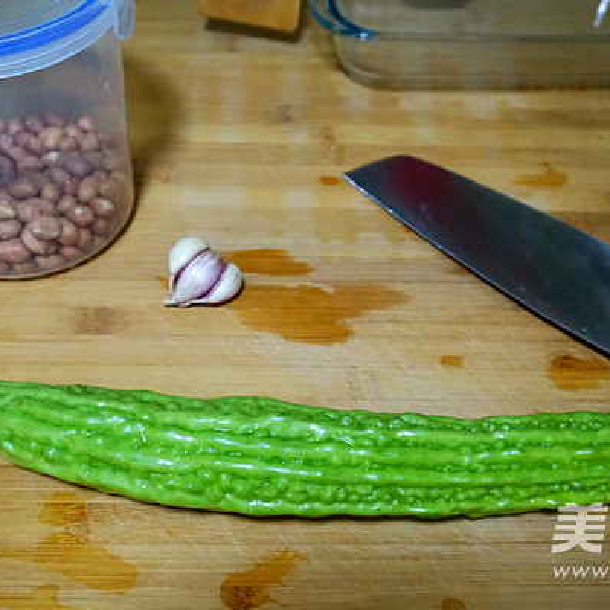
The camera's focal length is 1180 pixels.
dist the green bitter melon located at column 349, row 452 to the garlic clove located at column 200, row 275?
(a) 13 centimetres (b) 2 centimetres (c) 4 centimetres (d) 7 centimetres
(a) 13 centimetres
What width must the gripper clear to close on the garlic clove located at column 200, row 275? Give it in cm. Roughly is fine.
4 centimetres.
Report the depth value at the green bitter melon located at column 349, row 452.
(a) 72 centimetres (b) 48 centimetres (c) 32 centimetres
(b) 48 centimetres
What's the range from the camera to the garlic clove located at column 200, row 275?
(a) 56 centimetres (b) 122 centimetres (c) 267 centimetres (d) 586 centimetres
(a) 56 centimetres
